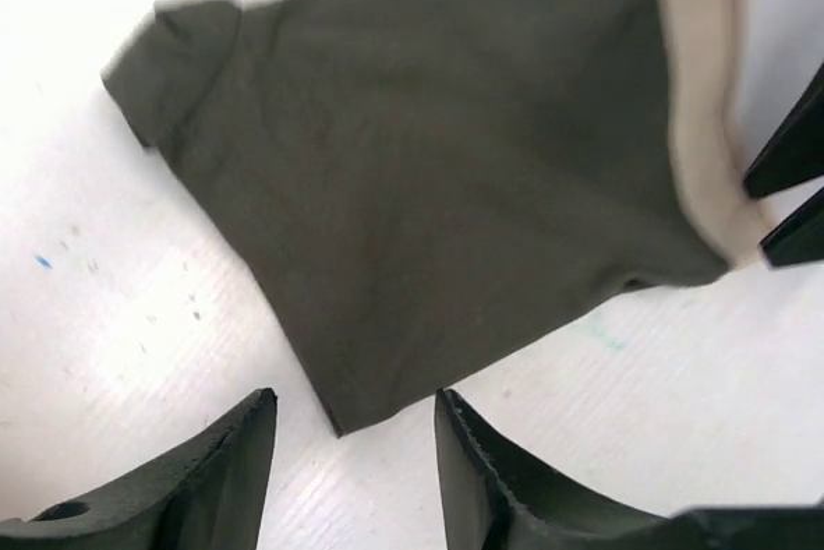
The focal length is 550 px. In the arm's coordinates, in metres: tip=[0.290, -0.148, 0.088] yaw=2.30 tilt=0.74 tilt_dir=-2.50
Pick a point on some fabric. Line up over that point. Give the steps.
Fabric: pixel (441, 157)
Where the gripper would land: (349, 343)
Error right in the image ≈ 0.037 m
Error up in the image ≈ 0.078 m
Image right, in the arm's axes = (cos(yaw), sin(yaw)) = (cos(2.30), sin(2.30)) = (-0.666, 0.746)
Image up, in the arm's axes = (-sin(yaw), cos(yaw)) = (-0.746, -0.666)
Move = error right * image right + error up * image up = 0.037 * (-0.666, 0.746) + 0.078 * (-0.746, -0.666) = (-0.083, -0.024) m
Target = tip + move = (0.290, -0.148) + (-0.083, -0.024) = (0.207, -0.172) m
Distance to move = sqrt((-0.083)^2 + (-0.024)^2) = 0.086 m
Already lined up (within 0.02 m)? 0.086 >= 0.02, so no
